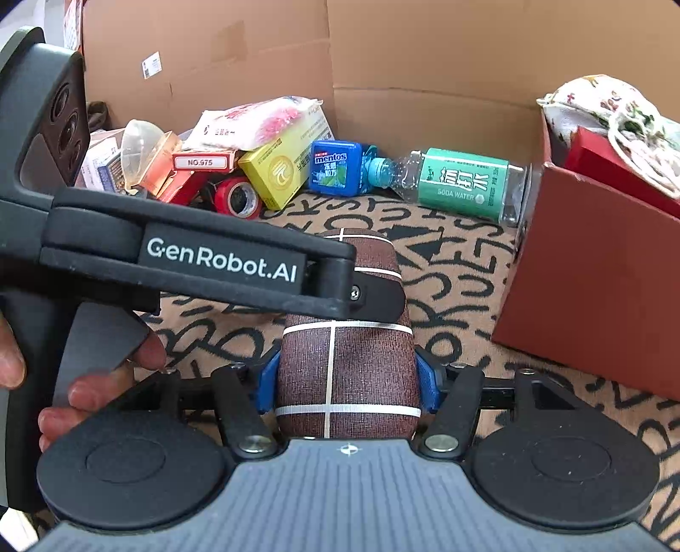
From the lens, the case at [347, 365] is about 0.11 metres away.
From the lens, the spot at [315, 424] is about 0.10 metres away.
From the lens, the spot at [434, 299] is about 0.20 metres away.
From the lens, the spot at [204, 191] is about 0.33 metres away.
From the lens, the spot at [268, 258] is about 0.07 metres away.
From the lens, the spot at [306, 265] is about 0.08 metres away.
